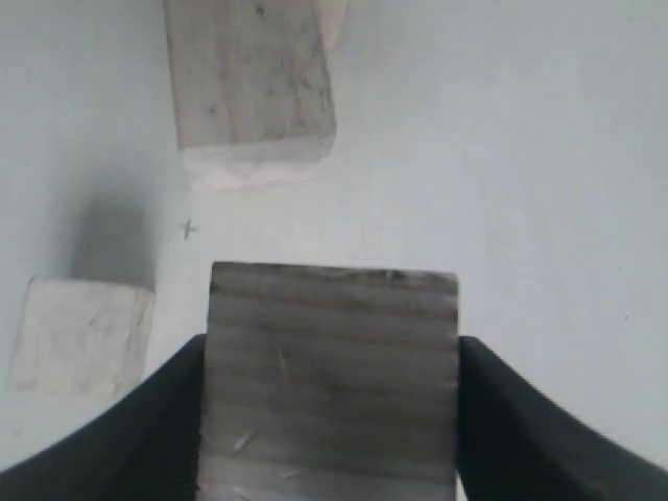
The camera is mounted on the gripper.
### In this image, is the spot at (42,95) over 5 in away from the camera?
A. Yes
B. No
A

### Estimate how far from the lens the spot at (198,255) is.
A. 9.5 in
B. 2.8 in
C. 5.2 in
A

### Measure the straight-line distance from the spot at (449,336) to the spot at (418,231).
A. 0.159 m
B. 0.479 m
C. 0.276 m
A

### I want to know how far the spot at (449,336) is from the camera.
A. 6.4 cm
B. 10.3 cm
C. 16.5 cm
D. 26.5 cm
B

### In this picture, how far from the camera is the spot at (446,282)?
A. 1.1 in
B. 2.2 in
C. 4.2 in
C

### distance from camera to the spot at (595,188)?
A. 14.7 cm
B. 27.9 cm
B

